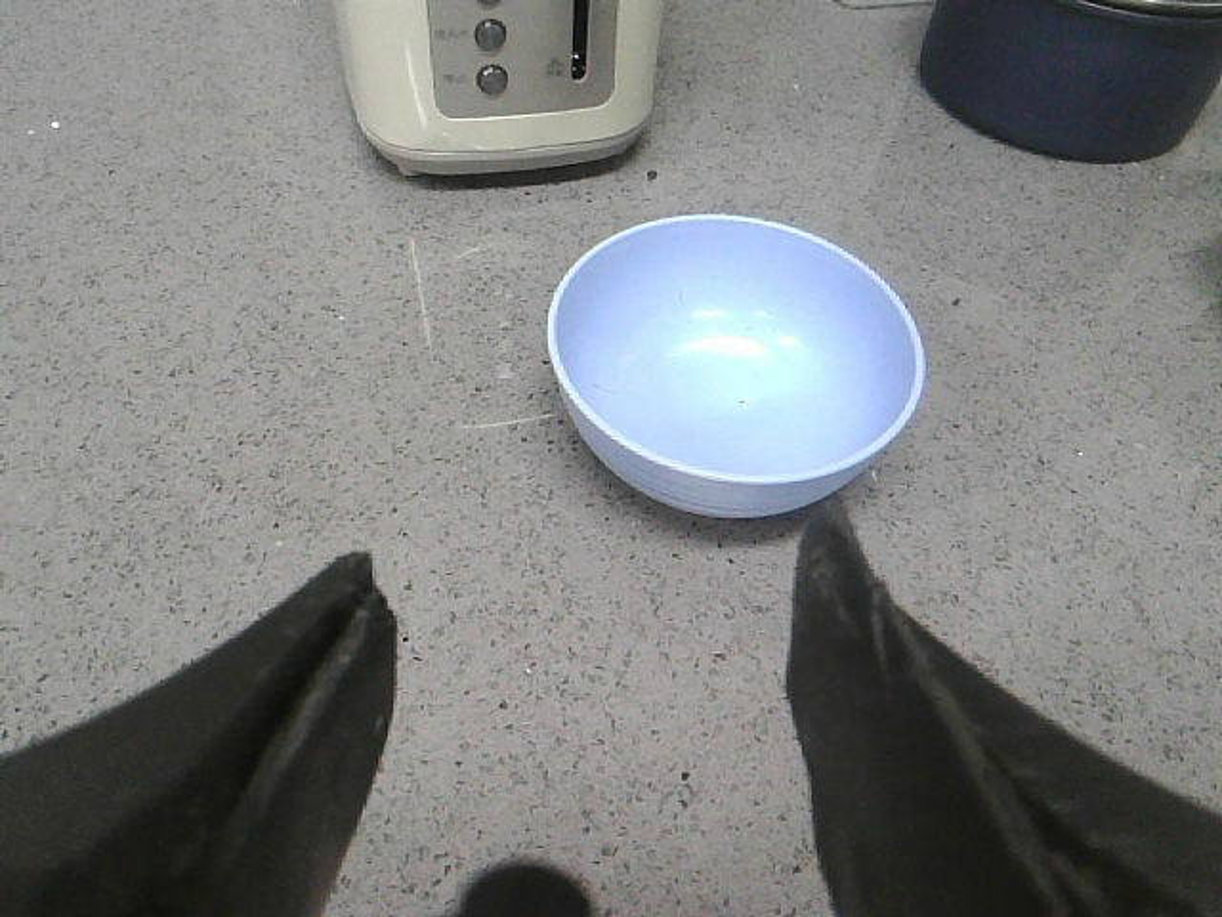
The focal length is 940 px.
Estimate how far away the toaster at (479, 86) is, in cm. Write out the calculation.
Real span ≈ 14.3 cm
Edge pixels: (348, 86), (652, 86)
Span in pixels = 652 − 348 = 304 px
Depth = focal length × real span / span in pixels = 940 × 14.3 / 304 = 44.2 cm
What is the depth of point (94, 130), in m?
0.485
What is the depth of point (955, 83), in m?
0.523
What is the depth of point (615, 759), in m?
0.289
